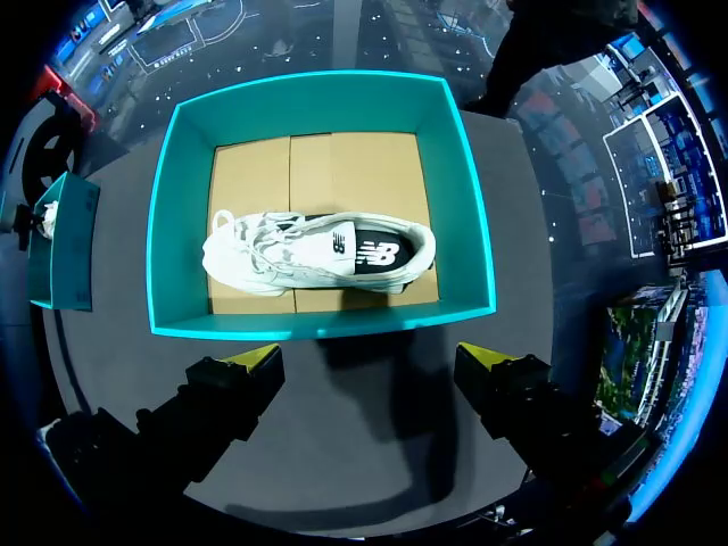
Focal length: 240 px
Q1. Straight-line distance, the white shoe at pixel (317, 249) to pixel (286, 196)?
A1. Approx. 15.0cm

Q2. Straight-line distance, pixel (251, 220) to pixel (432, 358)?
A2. Approx. 32.5cm

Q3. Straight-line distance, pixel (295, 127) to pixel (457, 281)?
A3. Approx. 33.0cm

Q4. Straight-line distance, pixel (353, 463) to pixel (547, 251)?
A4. Approx. 55.2cm

